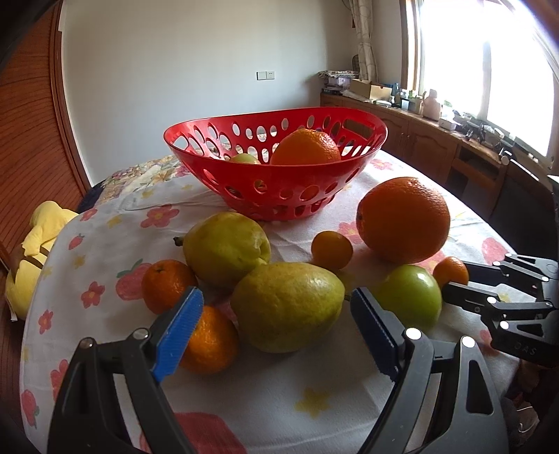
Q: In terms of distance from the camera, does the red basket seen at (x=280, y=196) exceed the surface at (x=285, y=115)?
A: No
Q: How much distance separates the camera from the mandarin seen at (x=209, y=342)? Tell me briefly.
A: 0.100 m, roughly.
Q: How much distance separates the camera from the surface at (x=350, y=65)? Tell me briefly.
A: Roughly 1.724 m.
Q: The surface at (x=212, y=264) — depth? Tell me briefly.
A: The surface at (x=212, y=264) sits about 0.135 m away.
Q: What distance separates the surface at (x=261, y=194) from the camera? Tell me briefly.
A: I'd estimate 0.169 m.
